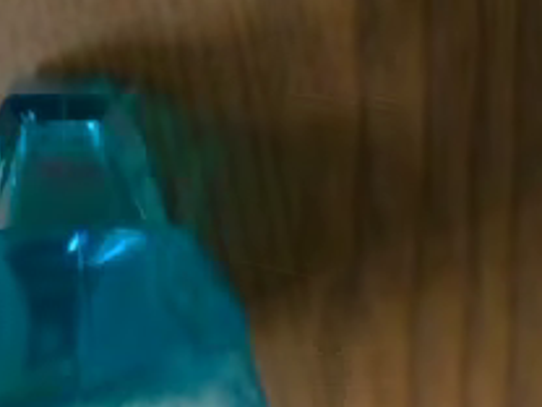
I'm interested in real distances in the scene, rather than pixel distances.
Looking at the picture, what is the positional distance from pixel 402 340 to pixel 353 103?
0.060 m

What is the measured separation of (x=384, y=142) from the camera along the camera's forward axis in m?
0.198

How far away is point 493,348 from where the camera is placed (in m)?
0.222

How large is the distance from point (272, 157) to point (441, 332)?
0.204 feet

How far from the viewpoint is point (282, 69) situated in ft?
0.613

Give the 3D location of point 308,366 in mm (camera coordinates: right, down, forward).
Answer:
(8, 39, 209)

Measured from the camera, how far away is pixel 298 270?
20.1 centimetres

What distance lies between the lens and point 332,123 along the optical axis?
0.194m

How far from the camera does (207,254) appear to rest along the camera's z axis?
0.194 m

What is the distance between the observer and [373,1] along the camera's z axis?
0.189m

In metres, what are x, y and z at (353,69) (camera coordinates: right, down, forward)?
(0.016, -0.029, 0.191)

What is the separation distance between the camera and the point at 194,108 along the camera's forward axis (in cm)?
18.4

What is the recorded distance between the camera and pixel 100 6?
0.172 metres

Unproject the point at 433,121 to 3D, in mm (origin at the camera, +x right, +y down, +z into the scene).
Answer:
(34, -18, 200)
